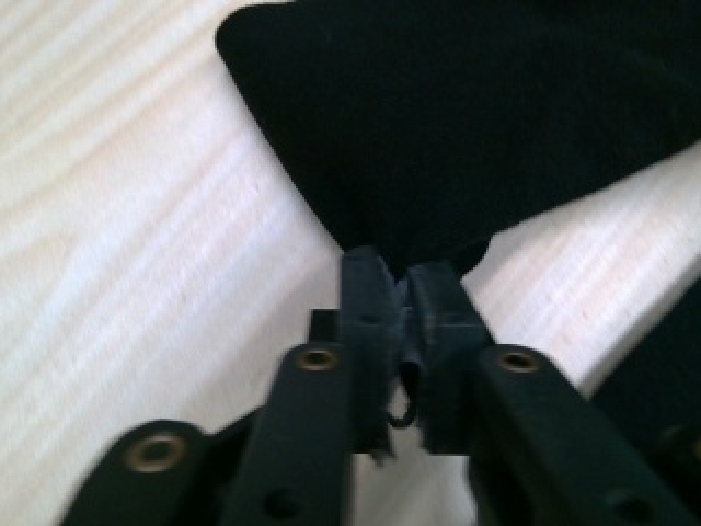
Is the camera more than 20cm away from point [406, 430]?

no

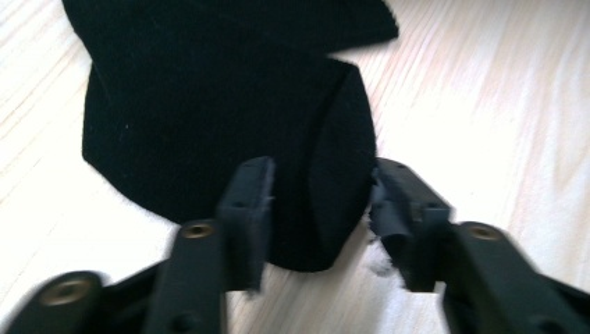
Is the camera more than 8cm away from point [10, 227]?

yes

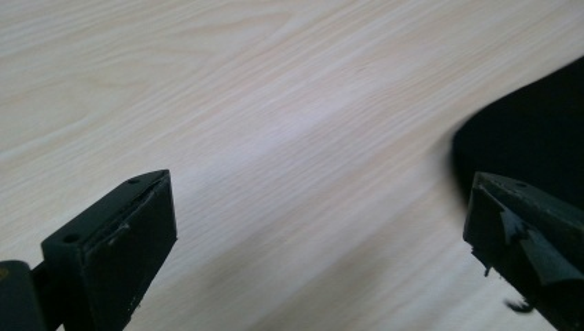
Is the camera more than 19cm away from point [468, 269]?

no

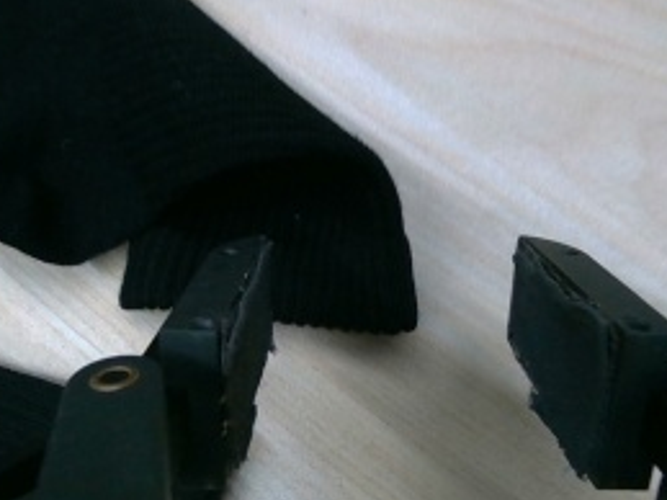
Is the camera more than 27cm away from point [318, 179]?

no

